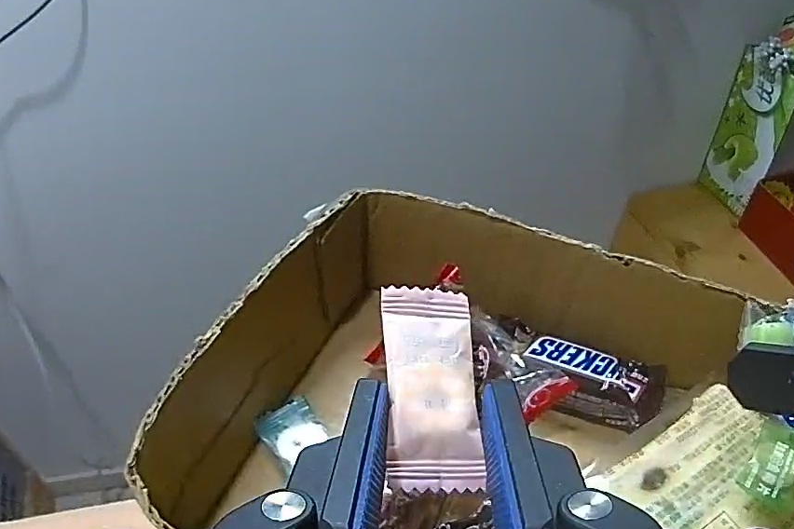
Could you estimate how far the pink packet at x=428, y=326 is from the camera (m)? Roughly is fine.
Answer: Estimated at 0.13 m.
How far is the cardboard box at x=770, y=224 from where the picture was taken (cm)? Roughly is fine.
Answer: Roughly 71 cm from the viewpoint.
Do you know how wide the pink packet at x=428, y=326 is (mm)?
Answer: Just about 19 mm.
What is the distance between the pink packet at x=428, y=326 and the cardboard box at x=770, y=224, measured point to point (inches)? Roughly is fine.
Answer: 29 in
